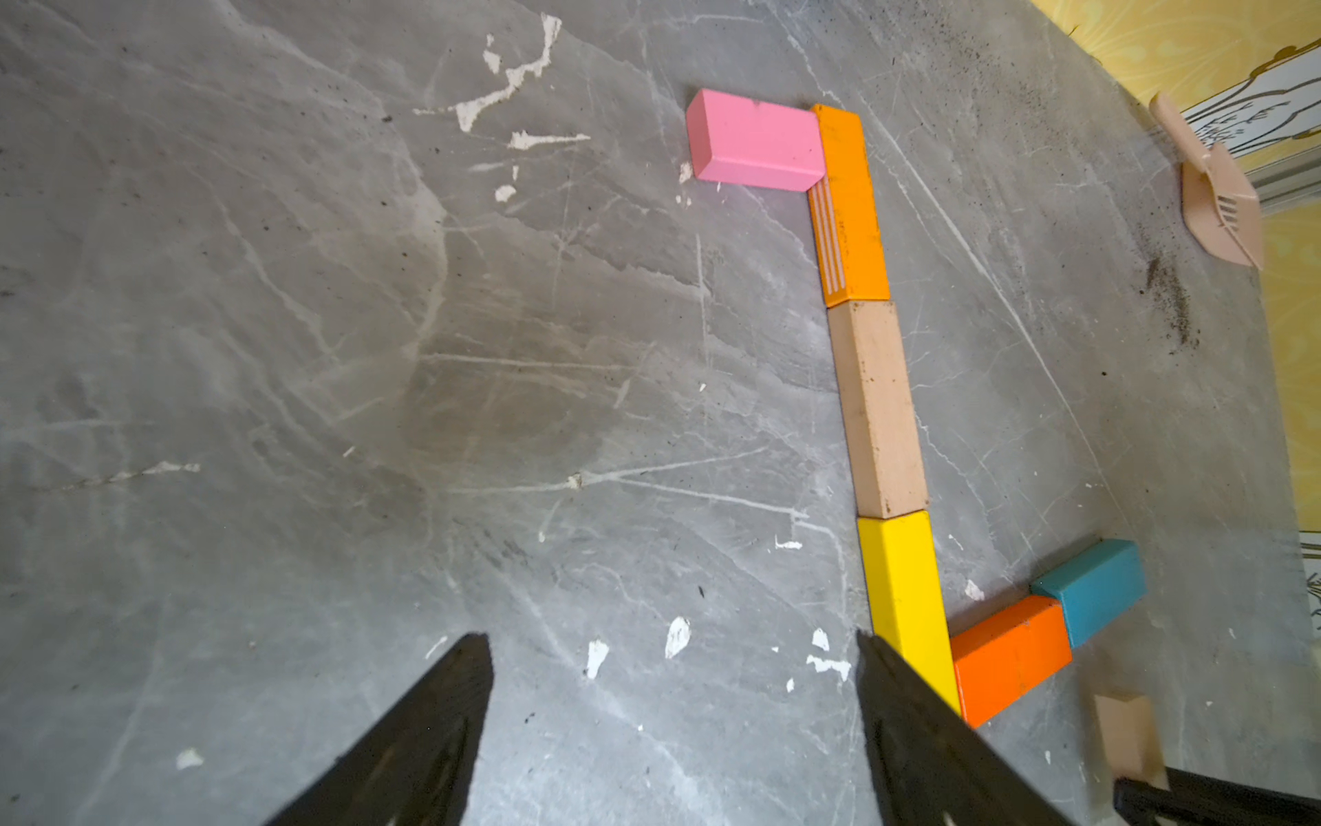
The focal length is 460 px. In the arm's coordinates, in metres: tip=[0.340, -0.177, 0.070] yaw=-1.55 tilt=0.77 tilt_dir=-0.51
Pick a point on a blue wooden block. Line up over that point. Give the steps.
Blue wooden block: pixel (1098, 583)
Spot straight below the gripper: (581, 597)
Gap right in the image ~ 0.287 m
Gap up in the image ~ -0.018 m (measured parallel to the ground, though from here the point appears above the landing spot)
Image right, in the arm's axes = (cos(yaw), sin(yaw)) = (cos(-1.55), sin(-1.55)) = (0.021, -1.000)
Image up, in the arm's axes = (-sin(yaw), cos(yaw)) = (1.000, 0.021)
Move = gap right * image right + gap up * image up = 0.287 * (0.021, -1.000) + (-0.018) * (1.000, 0.021) = (-0.012, -0.287) m
Goal = tip + move = (0.340, -0.177) + (-0.012, -0.287) = (0.328, -0.464) m
Distance to move = sqrt((-0.012)**2 + (-0.287)**2) = 0.287 m
Lined up before moving (within 0.02 m)? 0.287 >= 0.02, so no
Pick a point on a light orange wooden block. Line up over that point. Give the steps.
Light orange wooden block: pixel (869, 365)
Spot straight below the gripper: (581, 597)
Gap right in the image ~ 0.121 m
Gap up in the image ~ 0.081 m
Image right, in the arm's axes = (cos(yaw), sin(yaw)) = (cos(-1.55), sin(-1.55)) = (0.021, -1.000)
Image up, in the arm's axes = (-sin(yaw), cos(yaw)) = (1.000, 0.021)
Move = gap right * image right + gap up * image up = 0.121 * (0.021, -1.000) + 0.081 * (1.000, 0.021) = (0.084, -0.119) m
Goal = tip + move = (0.340, -0.177) + (0.084, -0.119) = (0.424, -0.296) m
Distance to move = sqrt(0.084**2 + (-0.119)**2) = 0.146 m
Lined up before moving (within 0.02 m)? 0.146 >= 0.02, so no
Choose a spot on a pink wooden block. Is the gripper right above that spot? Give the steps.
Pink wooden block: pixel (754, 142)
Spot straight below the gripper: (581, 597)
Gap right in the image ~ 0.062 m
Gap up in the image ~ 0.163 m
Image right, in the arm's axes = (cos(yaw), sin(yaw)) = (cos(-1.55), sin(-1.55)) = (0.021, -1.000)
Image up, in the arm's axes = (-sin(yaw), cos(yaw)) = (1.000, 0.021)
Move = gap right * image right + gap up * image up = 0.062 * (0.021, -1.000) + 0.163 * (1.000, 0.021) = (0.164, -0.059) m
Goal = tip + move = (0.340, -0.177) + (0.164, -0.059) = (0.504, -0.236) m
Distance to move = sqrt(0.164**2 + (-0.059)**2) = 0.174 m
Lined up (within 0.02 m)? 0.174 >= 0.02, so no
